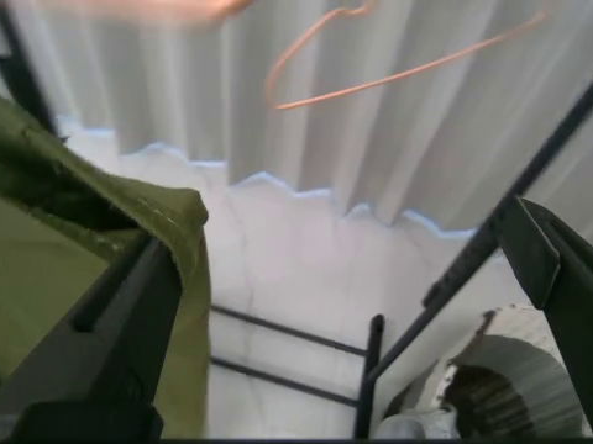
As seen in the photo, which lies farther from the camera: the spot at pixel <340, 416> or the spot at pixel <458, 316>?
The spot at pixel <458, 316> is deeper.
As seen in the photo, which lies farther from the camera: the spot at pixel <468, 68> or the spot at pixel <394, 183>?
The spot at pixel <394, 183> is deeper.
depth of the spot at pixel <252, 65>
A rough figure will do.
About 45 inches from the camera.
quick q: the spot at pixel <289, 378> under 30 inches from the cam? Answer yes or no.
no
